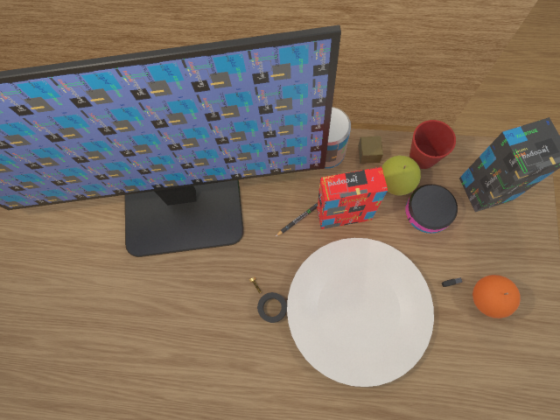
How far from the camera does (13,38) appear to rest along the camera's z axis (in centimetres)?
125.3

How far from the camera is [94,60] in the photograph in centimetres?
40.5

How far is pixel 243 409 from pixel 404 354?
0.280 meters

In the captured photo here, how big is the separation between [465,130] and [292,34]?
1265 mm

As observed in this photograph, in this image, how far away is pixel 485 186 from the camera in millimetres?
730

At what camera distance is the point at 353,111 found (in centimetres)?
145.5

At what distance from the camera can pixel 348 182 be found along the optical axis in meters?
0.647

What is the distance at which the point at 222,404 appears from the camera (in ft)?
2.355

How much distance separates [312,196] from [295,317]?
226 mm

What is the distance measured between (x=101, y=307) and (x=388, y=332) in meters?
0.506

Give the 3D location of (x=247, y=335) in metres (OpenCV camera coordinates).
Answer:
(-0.057, 0.217, 0.749)

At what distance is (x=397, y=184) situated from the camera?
757 millimetres

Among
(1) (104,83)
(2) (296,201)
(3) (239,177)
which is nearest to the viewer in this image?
(1) (104,83)

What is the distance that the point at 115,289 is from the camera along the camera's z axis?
2.574ft

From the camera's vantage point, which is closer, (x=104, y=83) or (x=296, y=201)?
(x=104, y=83)

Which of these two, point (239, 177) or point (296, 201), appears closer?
point (239, 177)

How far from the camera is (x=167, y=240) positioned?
0.797 meters

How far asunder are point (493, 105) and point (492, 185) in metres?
0.961

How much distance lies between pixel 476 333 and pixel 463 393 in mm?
99

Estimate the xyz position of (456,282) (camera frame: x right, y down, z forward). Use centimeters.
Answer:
(30.4, 12.4, 74.7)

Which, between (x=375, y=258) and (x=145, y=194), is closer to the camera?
(x=375, y=258)

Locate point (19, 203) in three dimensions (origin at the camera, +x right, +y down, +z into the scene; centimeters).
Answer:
(-41.7, -1.1, 69.5)

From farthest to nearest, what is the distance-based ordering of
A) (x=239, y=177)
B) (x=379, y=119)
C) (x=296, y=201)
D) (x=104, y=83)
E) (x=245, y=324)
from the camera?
(x=379, y=119)
(x=296, y=201)
(x=245, y=324)
(x=239, y=177)
(x=104, y=83)
